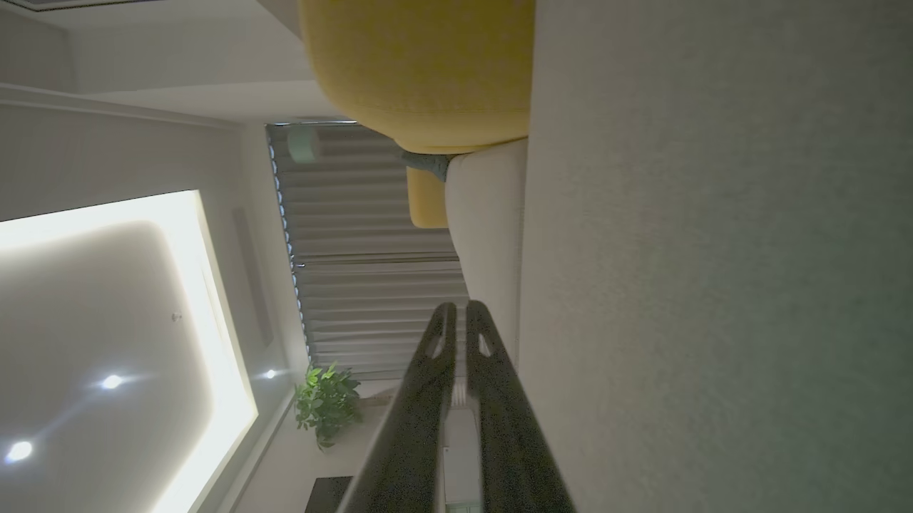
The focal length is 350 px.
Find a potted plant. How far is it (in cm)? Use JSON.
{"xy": [328, 414], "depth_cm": 347.5}
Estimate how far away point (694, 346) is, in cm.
15.0
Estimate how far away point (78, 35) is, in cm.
150.6
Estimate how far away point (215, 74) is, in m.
1.612
